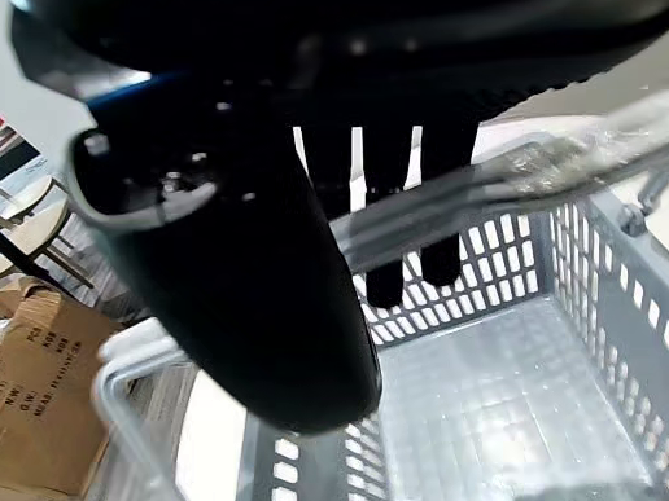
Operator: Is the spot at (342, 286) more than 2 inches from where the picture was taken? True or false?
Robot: True.
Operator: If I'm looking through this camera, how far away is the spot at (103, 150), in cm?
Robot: Looks like 5.8 centimeters.
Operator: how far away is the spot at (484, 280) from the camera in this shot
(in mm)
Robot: Around 387 millimeters.
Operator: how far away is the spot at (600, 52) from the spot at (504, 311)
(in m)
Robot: approx 0.381 meters
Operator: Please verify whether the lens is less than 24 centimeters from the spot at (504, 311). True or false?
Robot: False.
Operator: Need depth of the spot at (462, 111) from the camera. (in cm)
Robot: Close to 7.5 centimeters.
